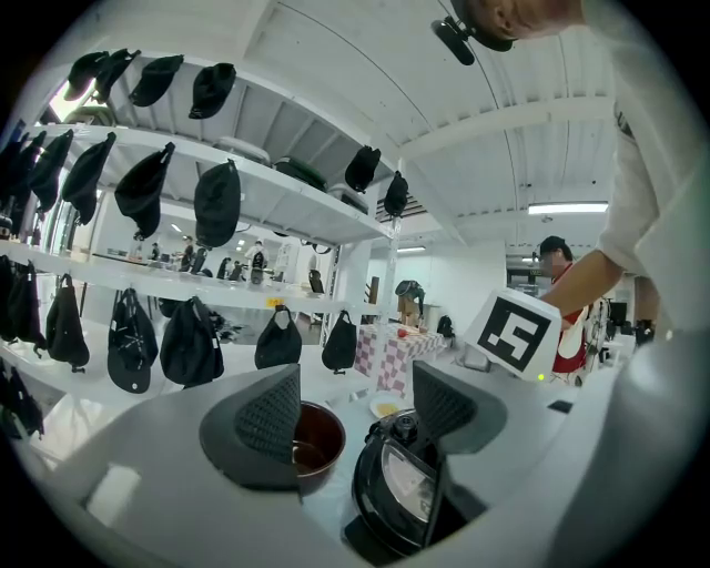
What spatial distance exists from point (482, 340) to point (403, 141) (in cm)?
239.2

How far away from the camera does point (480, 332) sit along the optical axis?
0.449ft

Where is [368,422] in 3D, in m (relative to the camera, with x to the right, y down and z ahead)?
(0.039, 0.476, 0.470)

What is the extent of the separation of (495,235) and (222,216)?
4843mm

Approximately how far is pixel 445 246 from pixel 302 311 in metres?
4.69

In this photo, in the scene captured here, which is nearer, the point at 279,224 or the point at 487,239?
the point at 279,224

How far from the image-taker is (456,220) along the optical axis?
3.13m

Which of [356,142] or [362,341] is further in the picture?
[362,341]

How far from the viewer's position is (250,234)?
4796 millimetres

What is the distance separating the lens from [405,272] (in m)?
5.00

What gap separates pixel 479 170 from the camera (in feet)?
5.69

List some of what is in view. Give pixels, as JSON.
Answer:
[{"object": "cooker", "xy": [401, 495]}]

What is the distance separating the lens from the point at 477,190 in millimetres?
2153

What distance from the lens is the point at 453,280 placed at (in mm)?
4029

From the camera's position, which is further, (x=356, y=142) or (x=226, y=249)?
(x=226, y=249)

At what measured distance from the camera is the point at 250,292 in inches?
18.46

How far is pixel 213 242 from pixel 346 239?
2.798 ft

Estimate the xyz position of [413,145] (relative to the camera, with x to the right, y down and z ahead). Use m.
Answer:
(0.664, -1.622, 1.617)
